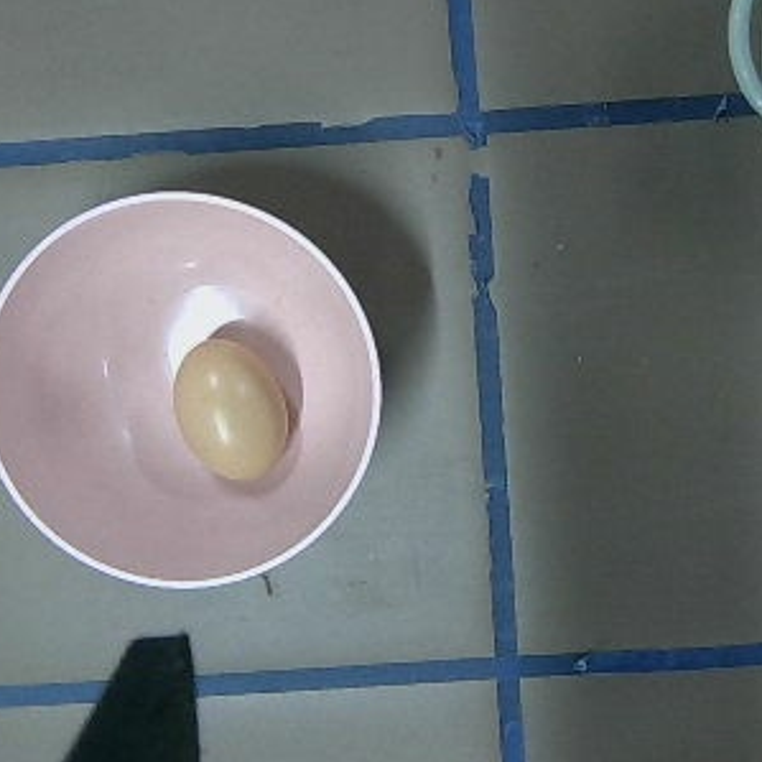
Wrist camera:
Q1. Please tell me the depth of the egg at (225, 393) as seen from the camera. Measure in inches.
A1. 18.5 inches

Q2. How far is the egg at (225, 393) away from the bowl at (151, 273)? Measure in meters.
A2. 0.063 meters

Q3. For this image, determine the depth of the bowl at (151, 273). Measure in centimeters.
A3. 49.2 centimeters

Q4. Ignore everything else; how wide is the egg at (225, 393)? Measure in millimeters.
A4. 54 millimeters

